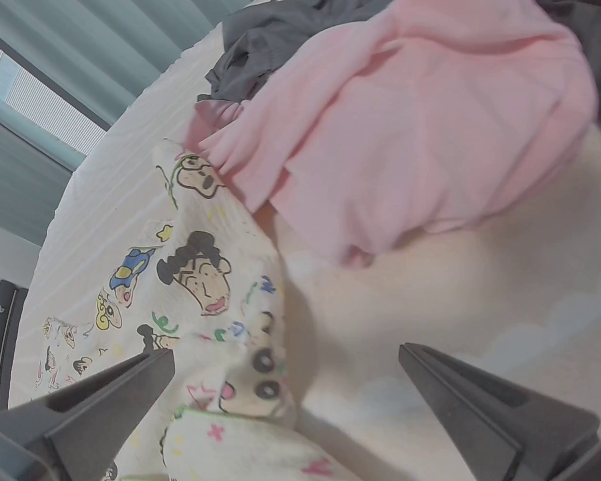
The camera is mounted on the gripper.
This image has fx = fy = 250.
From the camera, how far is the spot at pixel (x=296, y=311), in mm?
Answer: 132 mm.
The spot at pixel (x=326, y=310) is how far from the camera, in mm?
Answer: 125 mm.
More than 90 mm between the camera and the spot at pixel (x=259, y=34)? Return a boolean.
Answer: True
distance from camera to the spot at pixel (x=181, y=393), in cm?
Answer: 12.2 cm.
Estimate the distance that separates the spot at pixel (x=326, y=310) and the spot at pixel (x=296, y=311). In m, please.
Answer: 0.017 m.
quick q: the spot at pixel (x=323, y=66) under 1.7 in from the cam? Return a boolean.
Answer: False
